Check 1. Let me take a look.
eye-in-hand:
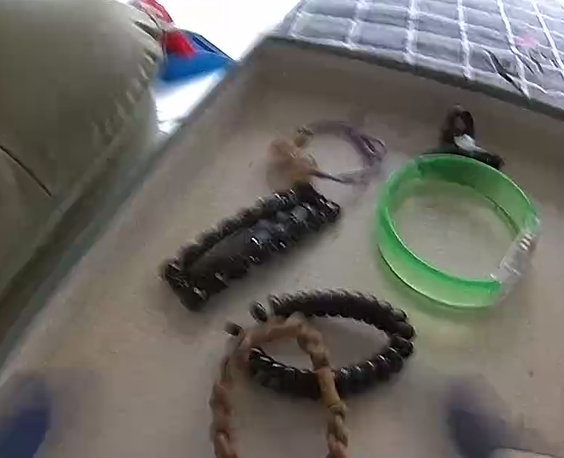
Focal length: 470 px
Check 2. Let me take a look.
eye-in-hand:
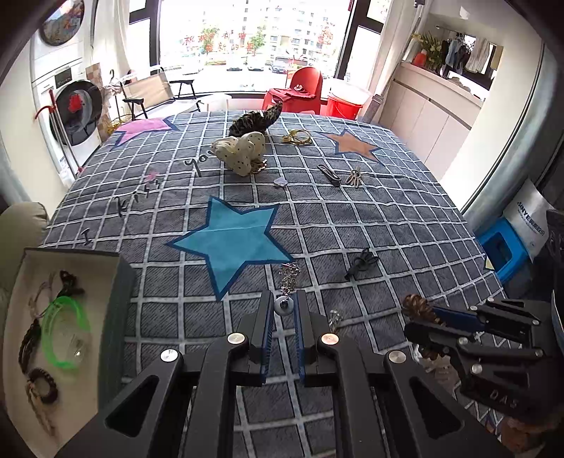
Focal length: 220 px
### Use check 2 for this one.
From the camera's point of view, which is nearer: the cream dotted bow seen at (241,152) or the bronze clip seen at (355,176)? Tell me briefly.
That's the cream dotted bow.

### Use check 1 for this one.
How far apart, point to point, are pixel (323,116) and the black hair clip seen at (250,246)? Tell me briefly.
About 10.0 cm, straight-line.

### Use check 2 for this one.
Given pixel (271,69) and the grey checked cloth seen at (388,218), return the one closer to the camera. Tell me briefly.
The grey checked cloth seen at (388,218) is nearer the lens.

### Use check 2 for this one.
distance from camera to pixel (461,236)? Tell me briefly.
I'd say 29.7 cm.

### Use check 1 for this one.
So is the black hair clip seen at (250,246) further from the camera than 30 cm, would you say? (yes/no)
No

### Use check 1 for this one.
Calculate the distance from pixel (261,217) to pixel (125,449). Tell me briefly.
Somewhere around 11.0 cm.

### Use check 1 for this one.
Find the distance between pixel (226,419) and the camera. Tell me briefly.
14.9 cm, roughly.

